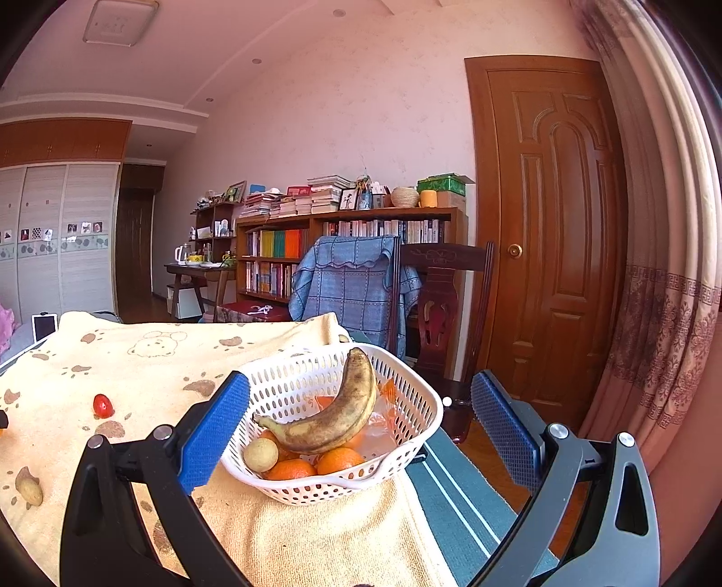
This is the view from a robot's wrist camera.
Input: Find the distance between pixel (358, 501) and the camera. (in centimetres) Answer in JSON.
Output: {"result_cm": 17.8}
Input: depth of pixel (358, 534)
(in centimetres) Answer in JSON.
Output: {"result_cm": 14.4}
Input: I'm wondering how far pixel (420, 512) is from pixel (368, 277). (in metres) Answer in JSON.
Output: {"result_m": 1.071}
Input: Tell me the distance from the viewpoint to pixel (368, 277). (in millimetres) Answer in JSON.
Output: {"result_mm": 1203}
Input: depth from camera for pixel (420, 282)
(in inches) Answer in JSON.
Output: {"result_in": 44.2}
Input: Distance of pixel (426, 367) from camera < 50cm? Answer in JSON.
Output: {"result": false}
